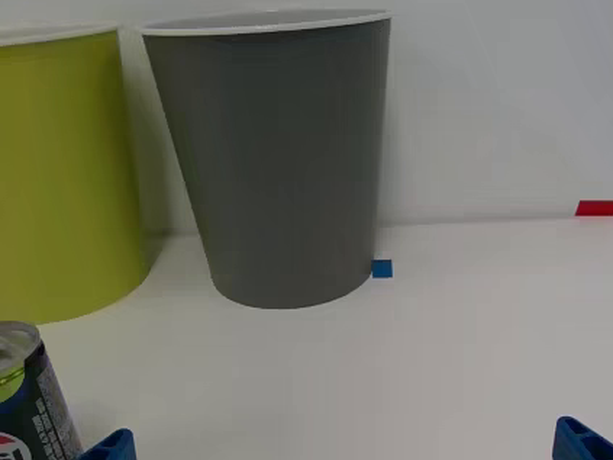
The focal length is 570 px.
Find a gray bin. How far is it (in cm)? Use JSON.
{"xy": [283, 160], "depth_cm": 42.4}
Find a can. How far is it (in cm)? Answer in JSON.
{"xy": [25, 411], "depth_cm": 27.4}
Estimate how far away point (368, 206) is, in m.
0.496
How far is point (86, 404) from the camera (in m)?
0.394
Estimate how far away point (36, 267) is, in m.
0.469
